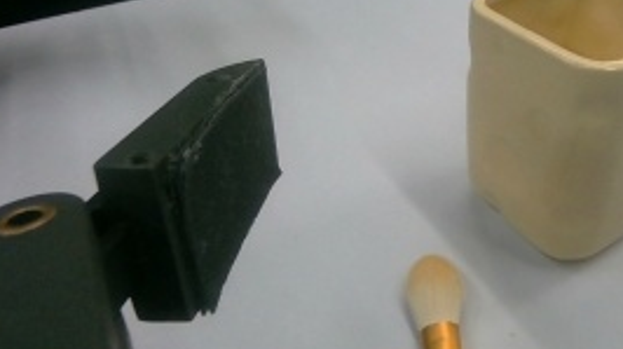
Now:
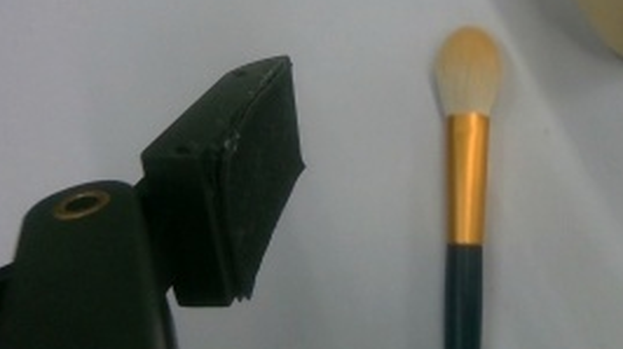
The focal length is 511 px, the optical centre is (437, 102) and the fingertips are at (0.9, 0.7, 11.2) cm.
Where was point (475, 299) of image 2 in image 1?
out of view
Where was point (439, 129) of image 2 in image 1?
[414, 346]
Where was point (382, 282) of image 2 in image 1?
out of view
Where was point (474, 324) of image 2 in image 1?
out of view
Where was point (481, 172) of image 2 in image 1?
out of view
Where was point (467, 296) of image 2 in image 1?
out of view
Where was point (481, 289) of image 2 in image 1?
out of view
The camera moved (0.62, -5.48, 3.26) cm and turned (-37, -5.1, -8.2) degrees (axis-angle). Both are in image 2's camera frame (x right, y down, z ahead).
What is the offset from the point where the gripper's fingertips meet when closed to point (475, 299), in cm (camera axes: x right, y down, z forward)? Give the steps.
Match in image 1: out of view, so can't triangulate
Depth by eye ≈ 16.5 cm
Right of the camera = (x - centre x) * depth / focal length = (475 - 437) * 16.5 / 511 = 1.2 cm
Down from the camera = (y - centre y) * depth / focal length = (299 - 102) * 16.5 / 511 = 6.4 cm
Offset = (right, down, depth) - fingertips = (1.2, 6.4, 16.5) - (0.9, 0.7, 11.2) = (0.3, 5.7, 5.3) cm
Would the fingertips close on that exact spot? no
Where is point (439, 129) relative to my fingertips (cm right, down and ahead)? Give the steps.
Match in image 1: (414, 346)
Lens distortion: small
Without the rotation = (414, 346) rotated by (37, 5.1, 8.2) degrees = (452, -3)
Disparity in y = -3 - 129 = -132 px
Pixels from centre = -3 - 102 = -105 px
Depth = (focal length * move down - pixels from centre * move ahead) / disparity = (511 * (-5.48) - (-105) * 3.26) / (-132) = (-2800.28 - (-342.3)) / (-132) = -2457.98 / (-132) = 18.6 cm
Right of the camera = (x - centre x) * depth / focal length = (439 - 437) * 18.6 / 511 = 0.1 cm
Down from the camera = (y - centre y) * depth / focal length = (129 - 102) * 18.6 / 511 = 1.0 cm
Offset = (right, down, depth) - fingertips = (0.1, 1.0, 18.6) - (0.9, 0.7, 11.2) = (-0.8, 0.3, 7.4) cm
Would the fingertips close on that exact spot? no
